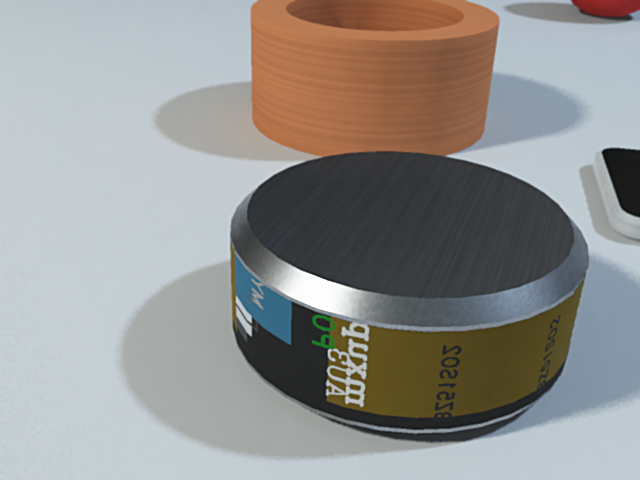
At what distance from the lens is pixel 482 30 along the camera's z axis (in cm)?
29.4

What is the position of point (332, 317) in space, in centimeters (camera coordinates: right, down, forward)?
(0.2, 1.5, 14.9)

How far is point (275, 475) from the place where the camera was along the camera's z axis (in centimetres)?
15.1

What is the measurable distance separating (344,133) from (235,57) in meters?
0.160

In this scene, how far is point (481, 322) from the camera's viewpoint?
146mm

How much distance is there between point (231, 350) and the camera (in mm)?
187

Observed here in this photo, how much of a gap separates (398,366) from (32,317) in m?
0.103

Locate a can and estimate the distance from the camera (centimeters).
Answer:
(405, 290), 14.8 centimeters

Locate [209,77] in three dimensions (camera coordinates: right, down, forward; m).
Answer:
(-0.058, -0.085, 0.393)

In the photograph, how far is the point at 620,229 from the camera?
0.246 meters

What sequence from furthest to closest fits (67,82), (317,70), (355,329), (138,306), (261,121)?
1. (67,82)
2. (261,121)
3. (317,70)
4. (138,306)
5. (355,329)

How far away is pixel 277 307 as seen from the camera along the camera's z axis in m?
0.157

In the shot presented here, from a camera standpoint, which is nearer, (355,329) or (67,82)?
(355,329)

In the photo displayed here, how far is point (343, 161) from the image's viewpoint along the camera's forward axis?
8.11 inches

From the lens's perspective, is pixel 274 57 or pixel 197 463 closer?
pixel 197 463

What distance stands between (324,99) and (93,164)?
3.62 inches

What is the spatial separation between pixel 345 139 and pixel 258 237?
0.136 metres

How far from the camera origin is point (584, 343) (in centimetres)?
19.4
